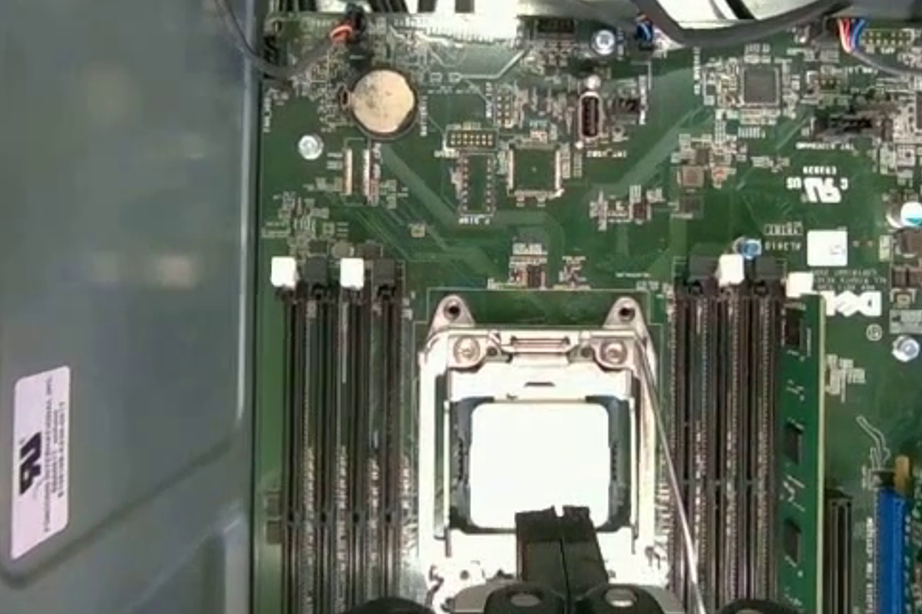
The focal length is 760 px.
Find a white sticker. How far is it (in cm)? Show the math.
Position in the image: (43, 396)
Endpoints: (39, 544), (41, 374)
Span in the image = √((41 - 39)² + (544 - 374)²) = 170 px
Actual span ≈ 3.0 cm
Depth = focal length · actual span / span in the image = 760 · 3.0 / 170 = 13.4 cm
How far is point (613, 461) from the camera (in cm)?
24.1
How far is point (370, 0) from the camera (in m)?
0.257
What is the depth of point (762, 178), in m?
0.248
